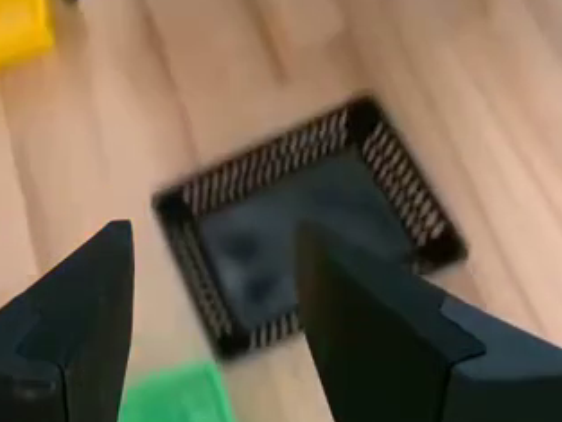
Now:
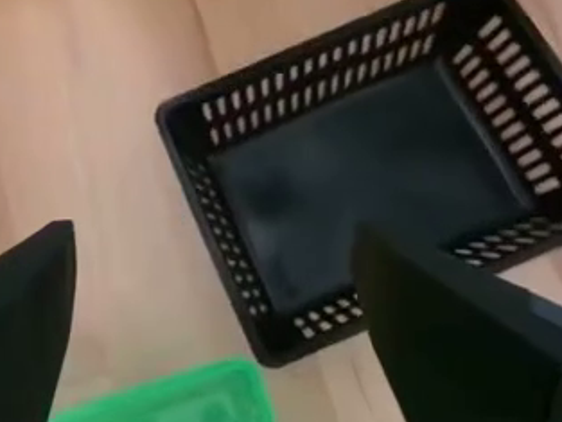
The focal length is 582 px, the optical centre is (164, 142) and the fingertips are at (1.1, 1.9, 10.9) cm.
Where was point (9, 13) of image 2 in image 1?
[49, 113]
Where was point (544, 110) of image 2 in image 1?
[413, 188]
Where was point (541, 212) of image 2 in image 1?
[419, 258]
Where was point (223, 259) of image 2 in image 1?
[200, 292]
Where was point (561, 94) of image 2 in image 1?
[418, 177]
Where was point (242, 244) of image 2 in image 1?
[216, 281]
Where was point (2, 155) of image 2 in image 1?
[49, 221]
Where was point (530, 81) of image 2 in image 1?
[404, 167]
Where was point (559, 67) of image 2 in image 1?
[416, 162]
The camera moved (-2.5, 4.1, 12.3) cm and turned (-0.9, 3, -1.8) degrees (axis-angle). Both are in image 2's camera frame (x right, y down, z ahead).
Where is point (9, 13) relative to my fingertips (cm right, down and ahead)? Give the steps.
In image 1: (49, 113)
Lens distortion: small
Corrected for the turn = (49, 113) rotated by (0.9, -3, 1.8) degrees = (18, 99)
Parallax in y = 99 - 13 = 86 px
Pixels from centre = 99 - 142 = -43 px
Depth = (focal length × move down - pixels from centre × move ahead) / parallax = (582 × 4.1 - (-43) × 12.3) / 86 = (2386.2 - (-528.9)) / 86 = 2915.1 / 86 = 33.9 cm
Right of the camera = (x - centre x) × depth / focal length = (9 - 164) × 33.9 / 582 = -9.0 cm
Down from the camera = (y - centre y) × depth / focal length = (13 - 142) × 33.9 / 582 = -7.5 cm
From the fingertips = (right, down, depth) - fingertips = (-9.0, -7.5, 33.9) - (1.1, 1.9, 10.9) = (-10.1, -9.4, 23.0) cm
Between the fingers? no
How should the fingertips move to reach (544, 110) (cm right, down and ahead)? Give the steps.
In image 1: (413, 188)
Lens distortion: small
Corrected for the turn = (413, 188) rotated by (0.9, -3, 1.8) degrees = (376, 185)
Parallax in x = 376 - 544 = -168 px
Pixels from centre = 376 - 164 = 212 px
Depth = (focal length × move right - pixels from centre × move ahead) / parallax = (582 × (-2.5) - 212 × 12.3) / (-168) = (-1455 - 2607.6) / (-168) = -4062.6 / (-168) = 24.2 cm
Right of the camera ≈ 16.0 cm
Down from the camera ≈ -1.4 cm
From the fingertips = (right, down, depth) - fingertips = (16.0, -1.4, 24.2) - (1.1, 1.9, 10.9) = (14.9, -3.3, 13.3) cm
Between the fingers? no
